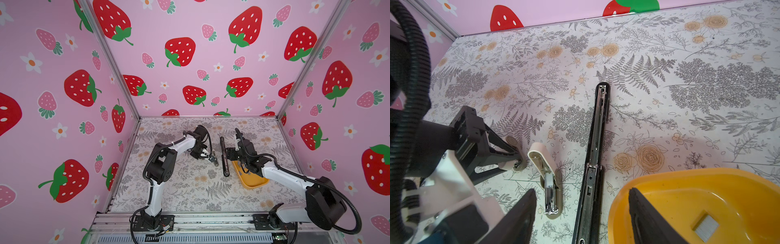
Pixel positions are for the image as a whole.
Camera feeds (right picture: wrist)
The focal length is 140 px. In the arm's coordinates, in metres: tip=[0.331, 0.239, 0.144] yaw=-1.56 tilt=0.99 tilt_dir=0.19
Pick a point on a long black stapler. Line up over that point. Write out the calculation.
Long black stapler: pixel (597, 137)
Where the gripper would land: (602, 196)
Gap right in the picture ≈ 0.001 m
Gap up in the picture ≈ 0.077 m
Picture right, in the arm's axes = (cos(yaw), sin(yaw)) = (cos(-1.56), sin(-1.56)) = (0.011, -1.000)
Picture up, in the arm's axes = (-sin(yaw), cos(yaw)) = (1.000, 0.011)
Move = gap right · picture right + gap up · picture up = 0.001 · (0.011, -1.000) + 0.077 · (1.000, 0.011) = (0.077, 0.000) m
Target = tip + move = (0.331, 0.239) + (0.077, 0.000) = (0.408, 0.239) m
Distance to move = √(0.077² + 0.000²) = 0.077 m
Lined up before the move (within 0.02 m)? 0.077 ≥ 0.02, so no
